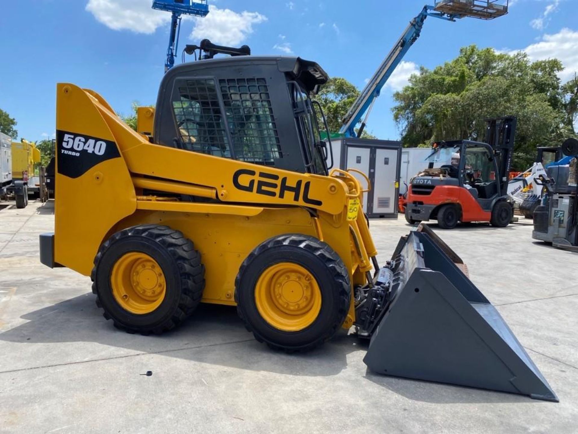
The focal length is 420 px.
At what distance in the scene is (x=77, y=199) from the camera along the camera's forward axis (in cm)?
418

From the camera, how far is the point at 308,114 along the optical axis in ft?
13.7

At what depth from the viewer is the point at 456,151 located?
13.2 meters

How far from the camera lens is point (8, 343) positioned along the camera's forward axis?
3.69 meters

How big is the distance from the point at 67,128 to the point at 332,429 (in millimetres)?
3634

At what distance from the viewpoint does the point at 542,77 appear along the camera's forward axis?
101ft

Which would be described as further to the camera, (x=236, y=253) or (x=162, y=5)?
(x=162, y=5)

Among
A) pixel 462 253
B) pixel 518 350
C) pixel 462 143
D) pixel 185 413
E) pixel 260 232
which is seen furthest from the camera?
pixel 462 143

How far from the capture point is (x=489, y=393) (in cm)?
306

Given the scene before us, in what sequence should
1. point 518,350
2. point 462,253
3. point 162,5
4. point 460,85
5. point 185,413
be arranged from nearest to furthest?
point 185,413 → point 518,350 → point 462,253 → point 162,5 → point 460,85

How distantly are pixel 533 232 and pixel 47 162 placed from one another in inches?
1345

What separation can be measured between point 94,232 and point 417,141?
104 feet

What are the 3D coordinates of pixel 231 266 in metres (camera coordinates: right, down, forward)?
(-0.56, 0.48, 4.05)

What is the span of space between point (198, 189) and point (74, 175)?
1.32 metres

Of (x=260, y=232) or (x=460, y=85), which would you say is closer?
(x=260, y=232)

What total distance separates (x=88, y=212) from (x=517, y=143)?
102ft

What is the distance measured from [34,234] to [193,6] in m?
13.1

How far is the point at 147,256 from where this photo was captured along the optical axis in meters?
3.87

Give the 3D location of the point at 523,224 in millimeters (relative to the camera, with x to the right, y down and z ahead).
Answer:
(8982, 271, 15961)

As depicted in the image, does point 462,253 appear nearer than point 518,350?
No

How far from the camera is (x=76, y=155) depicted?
4.13m

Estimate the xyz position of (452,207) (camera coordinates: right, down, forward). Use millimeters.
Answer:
(5181, -300, 13188)

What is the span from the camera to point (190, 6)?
60.9ft
